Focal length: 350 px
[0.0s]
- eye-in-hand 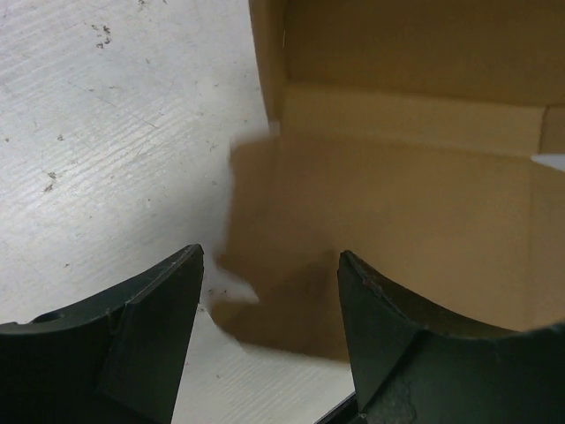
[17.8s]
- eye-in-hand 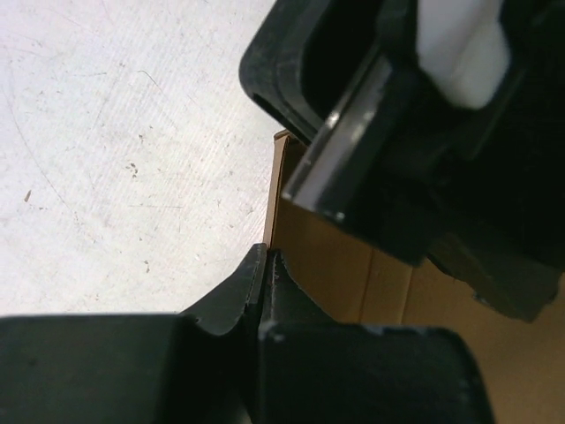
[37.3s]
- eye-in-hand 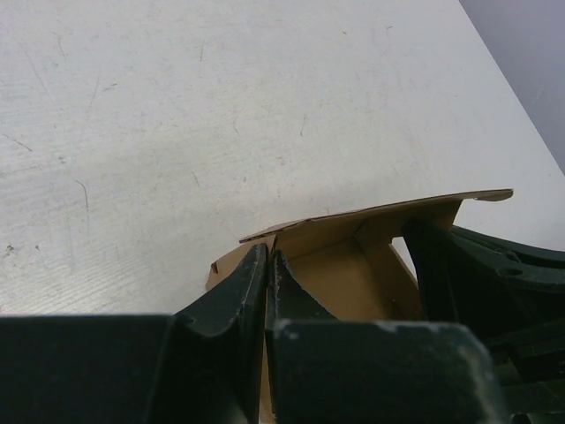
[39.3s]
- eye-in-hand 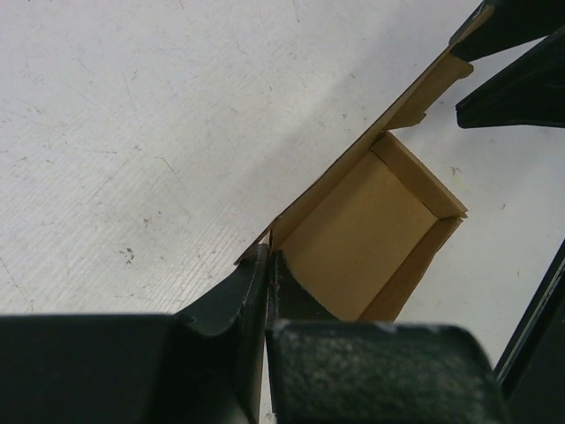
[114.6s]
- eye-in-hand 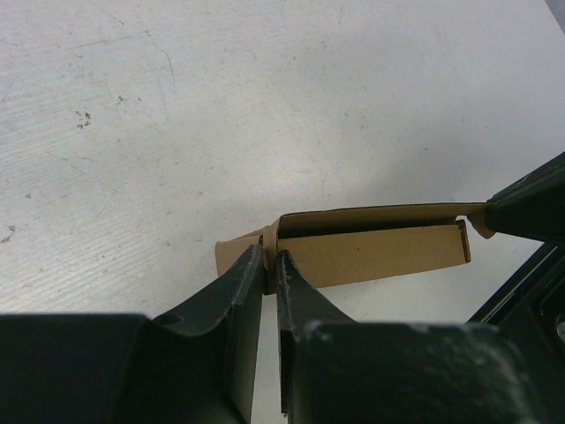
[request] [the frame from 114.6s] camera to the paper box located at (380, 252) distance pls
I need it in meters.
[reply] Approx. 0.171 metres.
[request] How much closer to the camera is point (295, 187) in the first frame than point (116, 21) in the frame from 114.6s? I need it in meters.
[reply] 0.035 metres.
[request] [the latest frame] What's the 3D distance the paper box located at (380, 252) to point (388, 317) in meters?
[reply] Approx. 0.115 metres.
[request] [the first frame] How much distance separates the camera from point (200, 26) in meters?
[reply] Approx. 0.187 metres.
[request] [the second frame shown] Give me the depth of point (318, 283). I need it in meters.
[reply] Approx. 0.180 metres.
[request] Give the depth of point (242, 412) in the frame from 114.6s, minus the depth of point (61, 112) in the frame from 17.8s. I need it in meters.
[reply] -0.188 metres.
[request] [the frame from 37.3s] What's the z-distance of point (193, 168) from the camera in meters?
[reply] Approx. 0.238 metres.
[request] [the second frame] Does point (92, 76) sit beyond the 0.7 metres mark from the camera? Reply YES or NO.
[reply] NO.
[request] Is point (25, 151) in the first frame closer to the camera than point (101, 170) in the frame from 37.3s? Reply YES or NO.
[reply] YES.
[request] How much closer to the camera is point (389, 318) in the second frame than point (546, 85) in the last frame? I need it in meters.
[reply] 0.241 metres.
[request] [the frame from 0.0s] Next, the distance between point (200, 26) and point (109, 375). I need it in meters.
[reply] Approx. 0.179 metres.
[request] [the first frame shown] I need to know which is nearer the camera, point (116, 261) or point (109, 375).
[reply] Point (109, 375).
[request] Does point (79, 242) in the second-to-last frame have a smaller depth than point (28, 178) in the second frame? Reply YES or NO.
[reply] YES.
